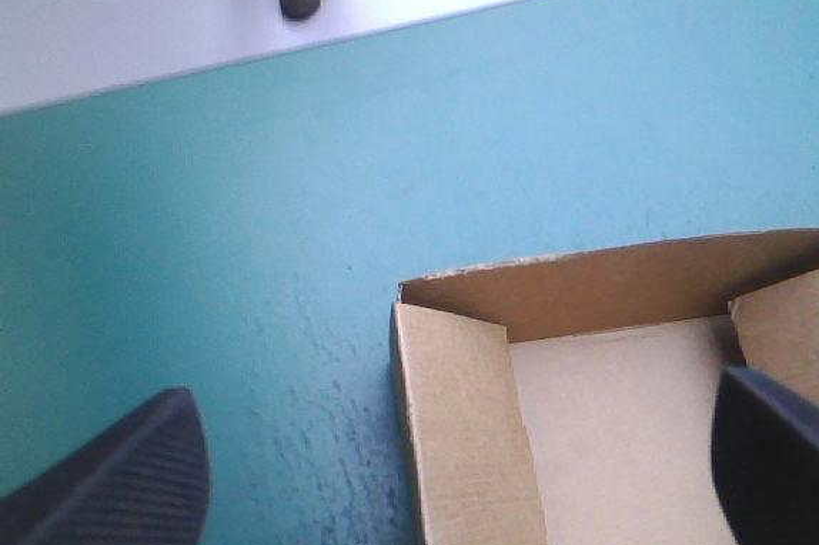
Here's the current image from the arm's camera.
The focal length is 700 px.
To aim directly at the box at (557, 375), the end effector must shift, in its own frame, down.
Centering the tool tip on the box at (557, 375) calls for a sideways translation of 7.0 cm to the right.
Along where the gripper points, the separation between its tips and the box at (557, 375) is 29.7 cm.
